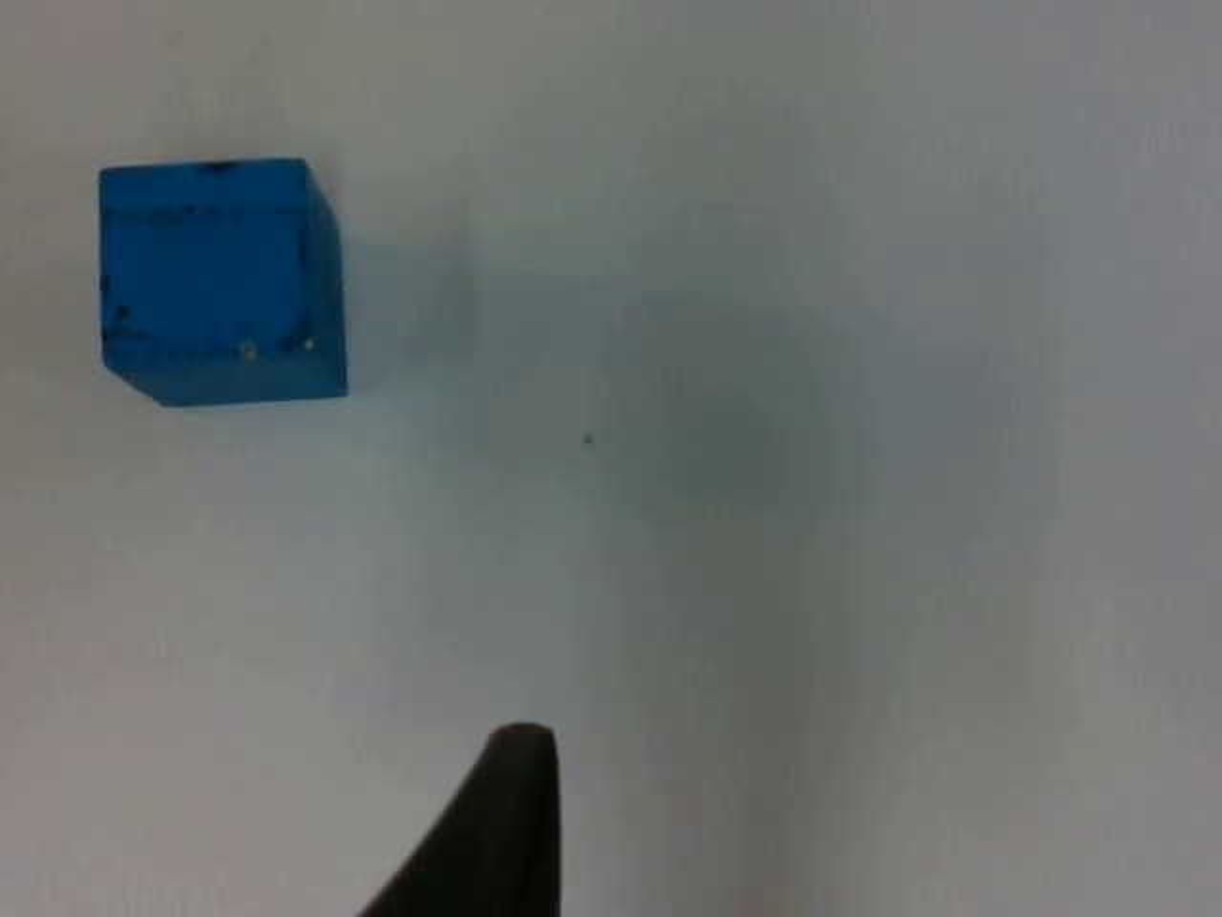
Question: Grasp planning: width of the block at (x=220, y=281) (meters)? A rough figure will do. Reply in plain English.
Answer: I'd put it at 0.06 m.

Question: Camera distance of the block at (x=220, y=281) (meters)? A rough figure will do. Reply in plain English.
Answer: I'd say 0.28 m.

